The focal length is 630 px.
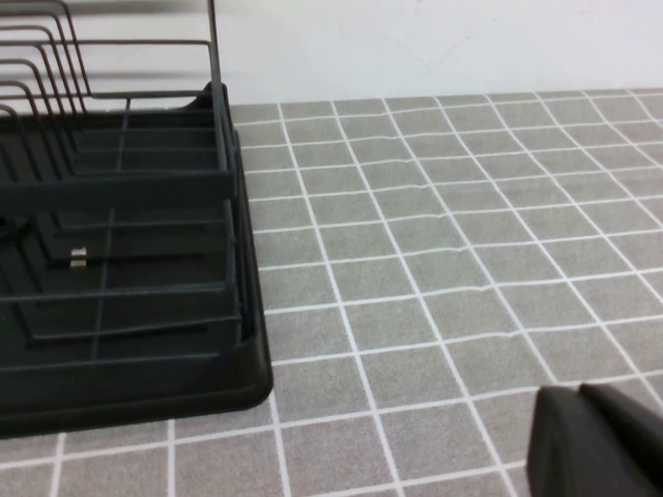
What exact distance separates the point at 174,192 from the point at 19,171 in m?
0.23

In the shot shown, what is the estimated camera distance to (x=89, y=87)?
430 millimetres

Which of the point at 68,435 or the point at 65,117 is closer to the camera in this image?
the point at 68,435

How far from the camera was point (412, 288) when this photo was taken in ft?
1.02

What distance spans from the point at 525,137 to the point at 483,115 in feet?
0.12

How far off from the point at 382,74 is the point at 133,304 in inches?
10.88

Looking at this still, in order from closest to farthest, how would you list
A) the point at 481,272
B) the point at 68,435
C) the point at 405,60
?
the point at 68,435 < the point at 481,272 < the point at 405,60

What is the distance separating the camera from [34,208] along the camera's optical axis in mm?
191

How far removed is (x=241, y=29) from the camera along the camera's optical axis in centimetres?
42.5

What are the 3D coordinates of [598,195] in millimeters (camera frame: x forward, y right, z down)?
(388, 164, -41)

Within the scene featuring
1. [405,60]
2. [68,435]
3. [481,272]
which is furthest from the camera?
[405,60]

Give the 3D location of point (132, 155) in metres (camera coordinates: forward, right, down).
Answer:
(0.386, -0.121, -0.065)

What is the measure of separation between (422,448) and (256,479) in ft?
0.21

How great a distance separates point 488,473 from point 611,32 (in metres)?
0.39

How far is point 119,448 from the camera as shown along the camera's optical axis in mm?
233

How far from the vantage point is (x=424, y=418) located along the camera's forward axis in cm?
25.0

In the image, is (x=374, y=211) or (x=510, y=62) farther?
(x=510, y=62)

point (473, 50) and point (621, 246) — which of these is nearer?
point (621, 246)

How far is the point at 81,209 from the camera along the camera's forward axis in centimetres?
19.3

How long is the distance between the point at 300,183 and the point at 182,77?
5.23 inches

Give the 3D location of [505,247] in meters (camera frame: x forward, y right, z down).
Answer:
(0.340, 0.095, -0.007)

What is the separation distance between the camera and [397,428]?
24.6 cm

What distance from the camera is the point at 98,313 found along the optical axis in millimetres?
269
